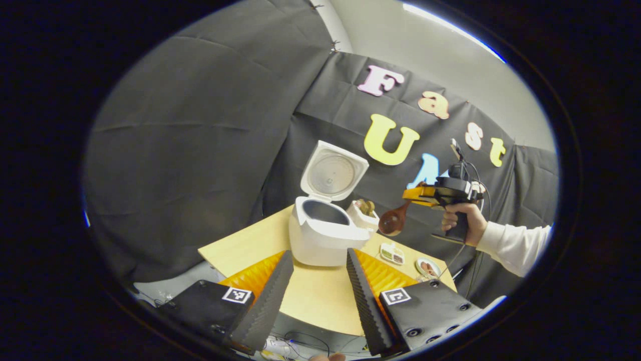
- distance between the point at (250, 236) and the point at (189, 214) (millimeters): 422
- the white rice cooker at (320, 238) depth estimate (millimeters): 434
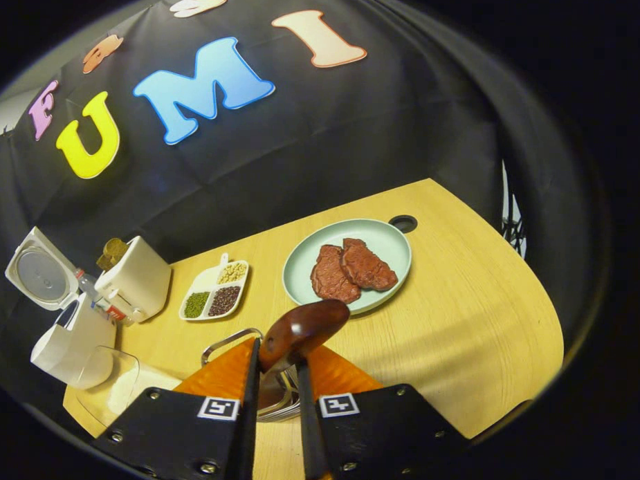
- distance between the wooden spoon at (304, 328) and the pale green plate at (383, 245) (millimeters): 284
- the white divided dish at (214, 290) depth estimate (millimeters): 395
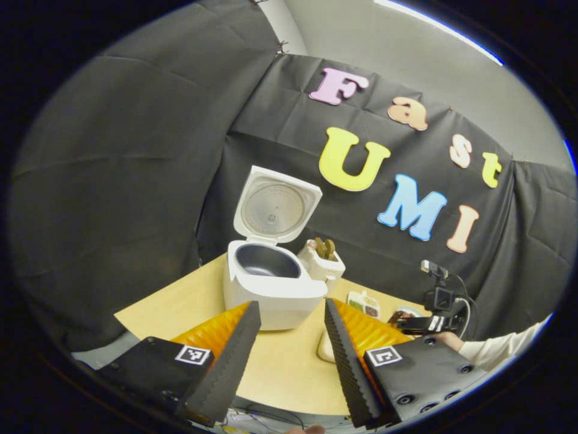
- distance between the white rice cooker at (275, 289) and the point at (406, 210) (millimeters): 844
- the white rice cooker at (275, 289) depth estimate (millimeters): 403
